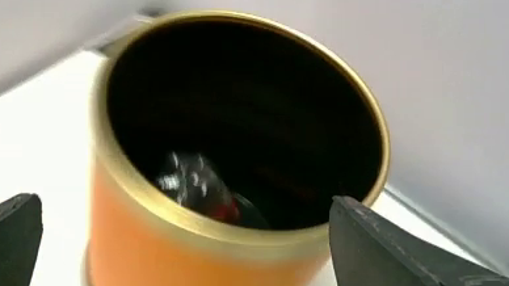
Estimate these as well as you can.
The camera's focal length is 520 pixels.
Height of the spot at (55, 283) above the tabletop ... 0cm
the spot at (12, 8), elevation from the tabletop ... 11cm
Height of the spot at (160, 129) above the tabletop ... 14cm
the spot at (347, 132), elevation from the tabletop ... 22cm
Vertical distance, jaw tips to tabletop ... 41cm
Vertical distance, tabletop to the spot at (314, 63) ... 24cm
